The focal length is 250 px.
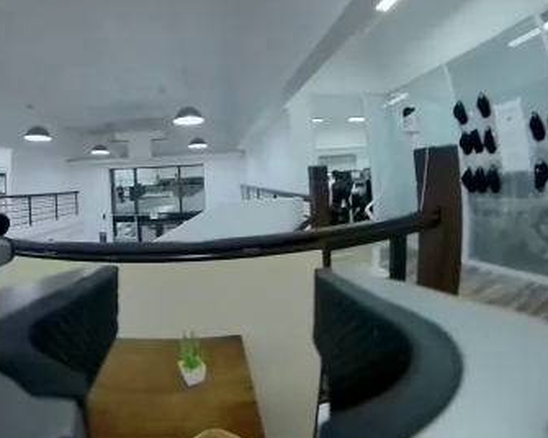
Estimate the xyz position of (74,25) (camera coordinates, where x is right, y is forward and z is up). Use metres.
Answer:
(-2.609, 1.898, 2.471)

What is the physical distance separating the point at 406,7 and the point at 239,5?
7.376ft

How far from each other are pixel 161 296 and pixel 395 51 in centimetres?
394.3

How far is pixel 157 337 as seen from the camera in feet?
2.346

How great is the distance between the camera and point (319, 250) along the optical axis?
2.643 ft

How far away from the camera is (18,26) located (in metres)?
1.472

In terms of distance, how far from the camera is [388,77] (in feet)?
10.689

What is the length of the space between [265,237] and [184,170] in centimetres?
539.6

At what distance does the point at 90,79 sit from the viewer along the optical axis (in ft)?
10.562

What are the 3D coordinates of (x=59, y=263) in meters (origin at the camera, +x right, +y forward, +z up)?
(-0.645, 0.612, -0.184)

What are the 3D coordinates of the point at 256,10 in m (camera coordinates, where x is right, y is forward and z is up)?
(-0.110, 2.466, 2.656)

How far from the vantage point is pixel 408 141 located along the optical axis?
3414mm

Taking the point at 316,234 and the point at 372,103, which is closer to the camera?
the point at 316,234

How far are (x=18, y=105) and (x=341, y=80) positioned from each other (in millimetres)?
6180

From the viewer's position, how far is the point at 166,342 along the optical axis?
0.704 m

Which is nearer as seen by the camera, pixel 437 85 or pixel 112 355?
pixel 112 355

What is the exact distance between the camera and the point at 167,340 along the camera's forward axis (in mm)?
714

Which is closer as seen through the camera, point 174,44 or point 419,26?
point 419,26

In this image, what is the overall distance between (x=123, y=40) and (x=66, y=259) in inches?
144.77

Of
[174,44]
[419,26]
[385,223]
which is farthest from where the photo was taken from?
[174,44]

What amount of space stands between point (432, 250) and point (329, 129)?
10.353 ft

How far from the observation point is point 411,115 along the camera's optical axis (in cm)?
92.8

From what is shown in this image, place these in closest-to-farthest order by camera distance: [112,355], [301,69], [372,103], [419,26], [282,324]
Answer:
[112,355], [282,324], [301,69], [419,26], [372,103]
